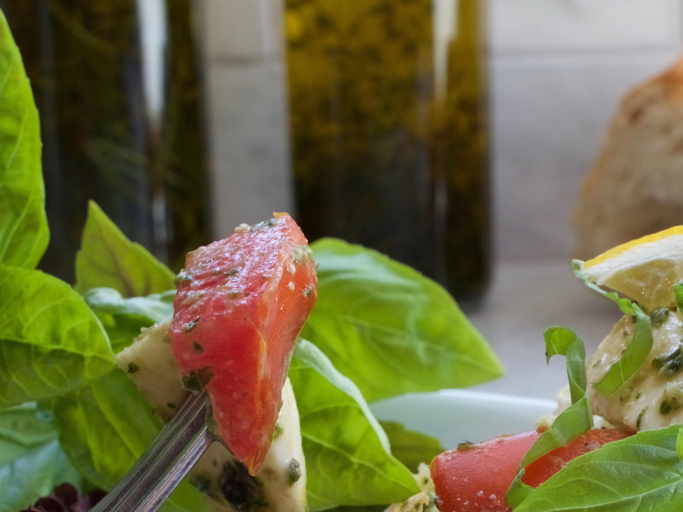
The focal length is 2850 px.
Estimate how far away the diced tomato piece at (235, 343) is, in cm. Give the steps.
Edges: (290, 216), (221, 442)
Real span ≈ 3.4 cm
Span in pixels = √((290 - 221)² + (442 - 216)²) = 236 px
Depth = focal length × real span / span in pixels = 2850 × 3.4 / 236 = 41.1 cm
